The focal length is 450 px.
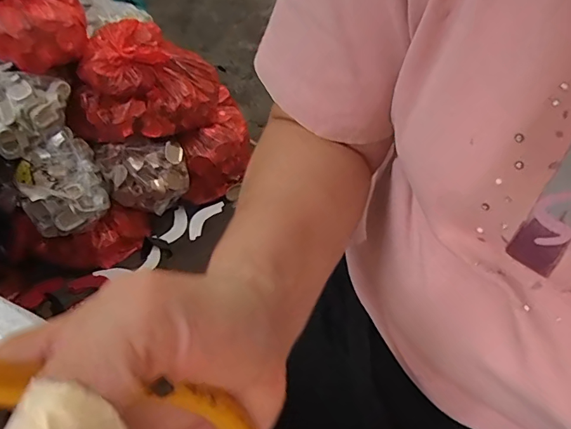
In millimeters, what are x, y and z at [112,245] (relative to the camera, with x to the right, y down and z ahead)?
(-404, 72, 1050)

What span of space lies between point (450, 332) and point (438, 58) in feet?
0.46

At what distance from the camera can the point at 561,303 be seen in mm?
212

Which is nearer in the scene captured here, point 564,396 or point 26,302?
point 564,396

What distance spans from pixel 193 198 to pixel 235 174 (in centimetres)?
13.9

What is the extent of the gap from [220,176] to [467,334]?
3.233 feet

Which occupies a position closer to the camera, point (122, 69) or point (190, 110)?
point (122, 69)

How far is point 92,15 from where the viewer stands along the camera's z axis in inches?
40.26

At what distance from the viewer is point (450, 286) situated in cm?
23.9

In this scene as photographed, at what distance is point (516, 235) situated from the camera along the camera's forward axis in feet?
0.65

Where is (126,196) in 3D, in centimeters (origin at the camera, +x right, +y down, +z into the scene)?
(-37.0, -4.2, 104.7)

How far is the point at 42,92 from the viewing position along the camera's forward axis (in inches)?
35.06

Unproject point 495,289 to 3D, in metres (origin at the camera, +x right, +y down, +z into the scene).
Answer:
(0.105, 0.037, 0.224)

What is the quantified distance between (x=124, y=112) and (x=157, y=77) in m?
0.11

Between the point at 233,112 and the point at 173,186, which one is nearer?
the point at 173,186

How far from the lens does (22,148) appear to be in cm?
89.9

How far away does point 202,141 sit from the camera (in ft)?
3.68

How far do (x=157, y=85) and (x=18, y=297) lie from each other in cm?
55.5

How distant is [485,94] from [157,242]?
3.360ft

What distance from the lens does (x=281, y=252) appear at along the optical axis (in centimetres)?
19.0

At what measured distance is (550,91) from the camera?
0.552ft

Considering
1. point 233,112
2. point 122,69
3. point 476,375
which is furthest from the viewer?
point 233,112

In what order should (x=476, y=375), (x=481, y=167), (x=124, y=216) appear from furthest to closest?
(x=124, y=216) > (x=476, y=375) > (x=481, y=167)
